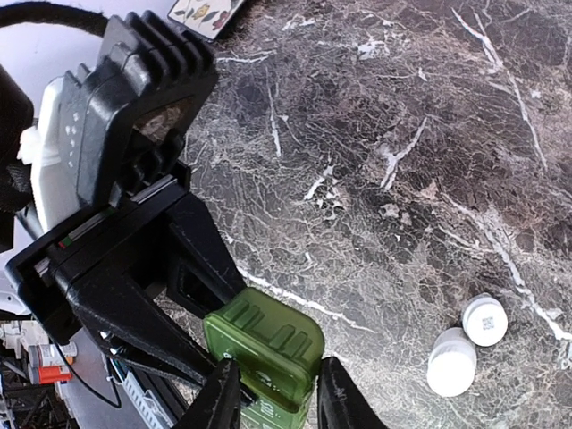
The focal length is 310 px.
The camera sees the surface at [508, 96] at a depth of 18.4 cm.
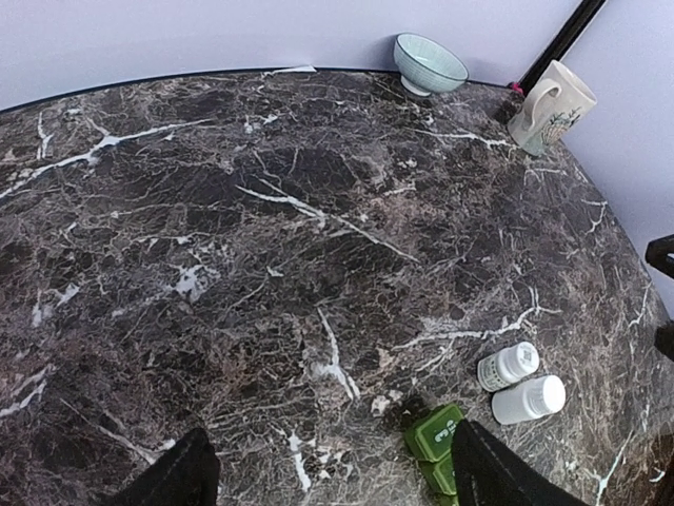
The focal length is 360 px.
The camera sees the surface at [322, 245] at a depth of 29.3 cm.
